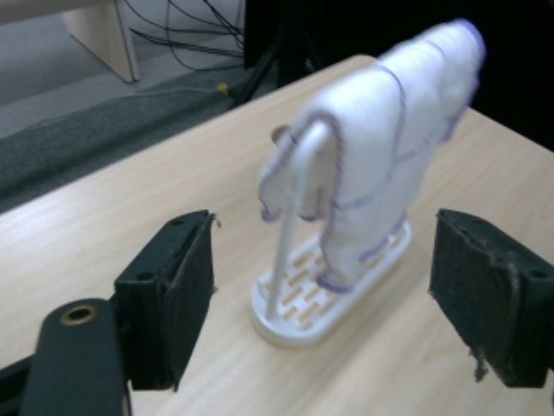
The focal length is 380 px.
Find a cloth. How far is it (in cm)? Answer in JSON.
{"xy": [390, 111], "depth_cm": 16.7}
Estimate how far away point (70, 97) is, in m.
1.435
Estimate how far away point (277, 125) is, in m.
0.459
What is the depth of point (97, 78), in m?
1.531
